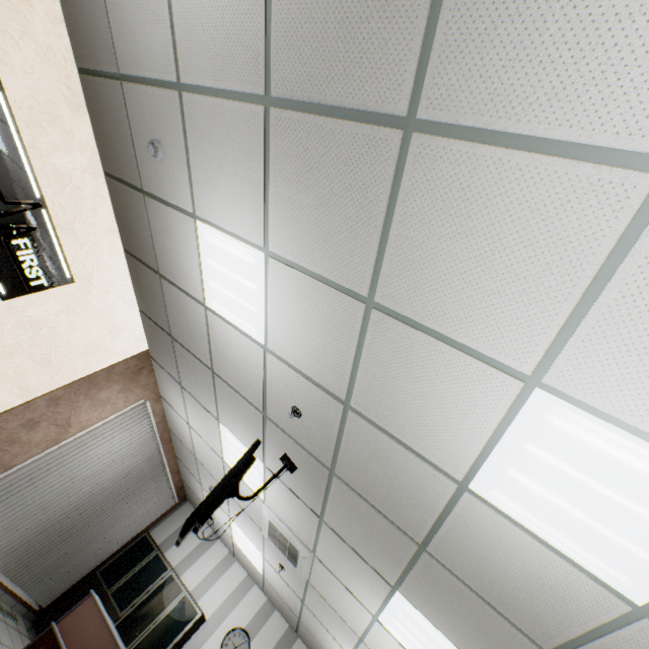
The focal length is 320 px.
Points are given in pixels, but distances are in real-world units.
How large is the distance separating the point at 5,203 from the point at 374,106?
401cm

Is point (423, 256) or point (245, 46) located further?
point (245, 46)

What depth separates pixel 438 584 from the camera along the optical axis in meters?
2.84

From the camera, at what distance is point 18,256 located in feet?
12.2

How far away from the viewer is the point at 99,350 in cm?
501

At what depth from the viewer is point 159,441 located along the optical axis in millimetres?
6699

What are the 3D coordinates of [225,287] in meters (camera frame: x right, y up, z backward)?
(-0.98, 0.37, -3.21)

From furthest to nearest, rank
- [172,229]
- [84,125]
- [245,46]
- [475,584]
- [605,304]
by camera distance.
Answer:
[84,125] → [172,229] → [475,584] → [245,46] → [605,304]

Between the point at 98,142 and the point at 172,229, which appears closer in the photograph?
the point at 172,229

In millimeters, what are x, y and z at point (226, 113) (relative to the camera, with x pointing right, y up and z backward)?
(-692, 1495, -2295)

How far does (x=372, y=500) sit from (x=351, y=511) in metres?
0.47

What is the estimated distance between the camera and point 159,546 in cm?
767

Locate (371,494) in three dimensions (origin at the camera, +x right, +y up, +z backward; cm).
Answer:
(43, -155, -297)

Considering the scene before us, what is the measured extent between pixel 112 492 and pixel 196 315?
191 inches

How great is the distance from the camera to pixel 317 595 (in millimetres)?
4949

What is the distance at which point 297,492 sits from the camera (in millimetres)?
3980

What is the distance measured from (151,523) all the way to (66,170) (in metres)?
7.92

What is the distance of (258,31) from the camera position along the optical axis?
189 cm

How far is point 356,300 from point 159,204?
2.56 m

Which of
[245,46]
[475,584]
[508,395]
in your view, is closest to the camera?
[508,395]

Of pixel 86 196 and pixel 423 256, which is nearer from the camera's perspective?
pixel 423 256

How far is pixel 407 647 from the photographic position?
146 inches

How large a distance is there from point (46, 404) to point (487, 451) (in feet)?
18.9
